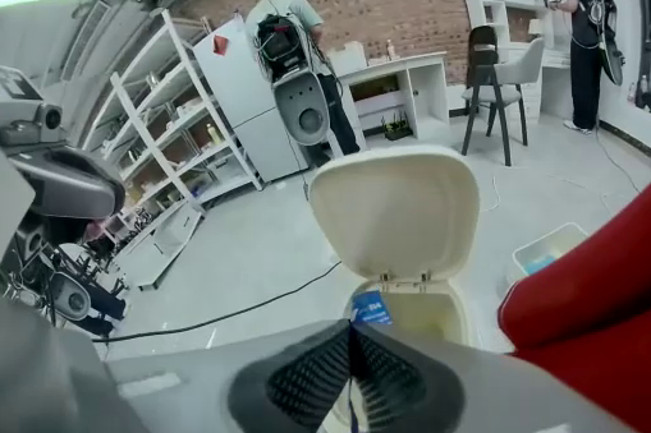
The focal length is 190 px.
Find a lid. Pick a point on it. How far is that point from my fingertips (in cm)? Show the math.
Where the fingertips would meet: pixel (335, 318), depth ≈ 10.7 cm
Lid: pixel (398, 212), depth ≈ 20.7 cm
Ahead = object depth - fingertip depth = 20.7 - 10.7 = 10.0 cm
Right of the fingertips ≈ 6.2 cm
Down from the fingertips ≈ -7.0 cm
Total distance = √(ahead² + right² + down²) = √(10.0² + 6.2² + (-7.0)²) = 13.7 cm
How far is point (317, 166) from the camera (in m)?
1.883
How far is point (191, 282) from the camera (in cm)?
119.4
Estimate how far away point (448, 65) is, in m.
1.598
